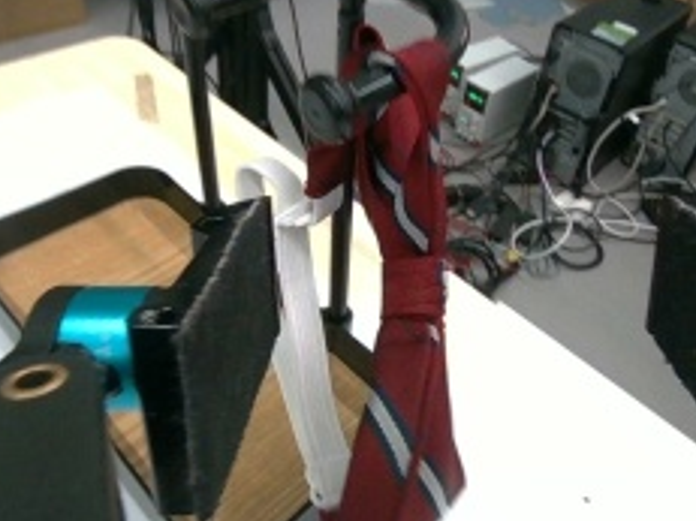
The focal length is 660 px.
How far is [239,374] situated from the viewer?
3.38 inches

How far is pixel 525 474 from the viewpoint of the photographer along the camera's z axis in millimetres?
274

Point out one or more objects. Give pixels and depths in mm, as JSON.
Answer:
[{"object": "white strap", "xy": [302, 356], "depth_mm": 172}]

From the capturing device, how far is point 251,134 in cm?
45.5

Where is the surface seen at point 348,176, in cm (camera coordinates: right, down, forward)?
(0.0, -2.2, 16.9)

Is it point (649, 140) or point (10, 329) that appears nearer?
point (10, 329)

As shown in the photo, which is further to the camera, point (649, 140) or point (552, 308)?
point (649, 140)

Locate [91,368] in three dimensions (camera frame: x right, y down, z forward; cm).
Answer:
(-2.5, 1.0, 6.6)

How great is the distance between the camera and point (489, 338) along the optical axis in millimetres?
327

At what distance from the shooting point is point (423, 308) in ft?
0.53

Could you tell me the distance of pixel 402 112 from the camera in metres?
0.14

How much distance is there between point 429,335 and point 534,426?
0.512 feet

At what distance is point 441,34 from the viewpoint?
0.14m

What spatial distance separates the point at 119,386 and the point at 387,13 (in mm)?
2252

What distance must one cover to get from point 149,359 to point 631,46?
1.40 m

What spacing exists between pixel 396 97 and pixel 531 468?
197 millimetres

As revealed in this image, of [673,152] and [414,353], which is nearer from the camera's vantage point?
[414,353]

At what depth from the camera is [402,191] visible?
15.9 cm
